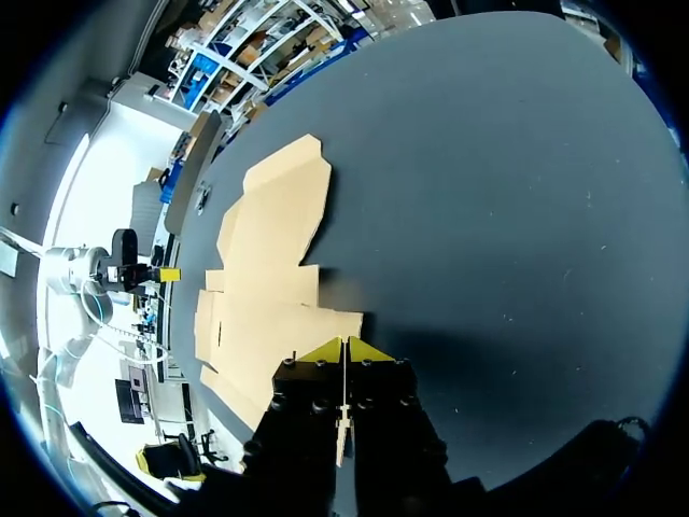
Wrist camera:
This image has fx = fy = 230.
Are the camera and the point at 299,250 separated by more than 0.1 m? Return a boolean.
True

please estimate depth for the point at 183,134
2.352 m

Find the distance between the point at 186,397 and the camera.
2.329 m

Camera distance of the point at 383,332?
0.159 m

the depth at the point at 413,165?
0.176 m

distance from camera to the point at 511,327?
0.106 m

